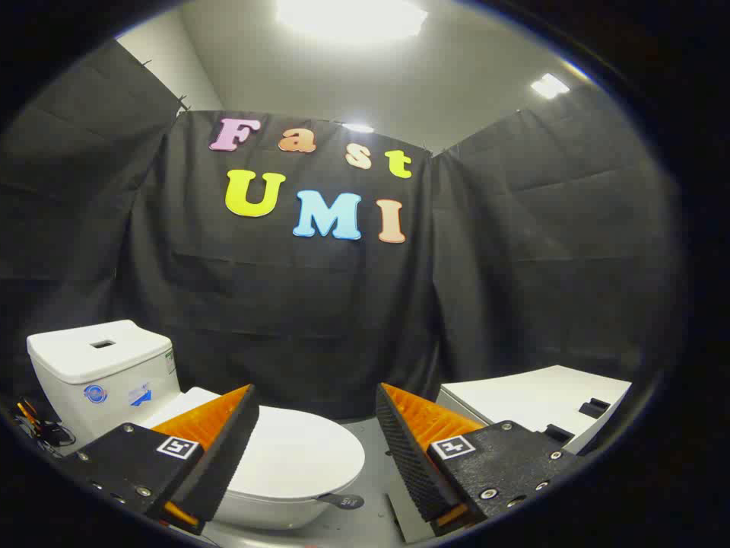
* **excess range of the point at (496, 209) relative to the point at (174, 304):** 282 millimeters
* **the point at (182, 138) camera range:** 941 millimeters
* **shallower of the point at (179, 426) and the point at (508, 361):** The point at (179, 426)
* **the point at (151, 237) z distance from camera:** 842 millimeters
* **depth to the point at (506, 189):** 1108 millimeters
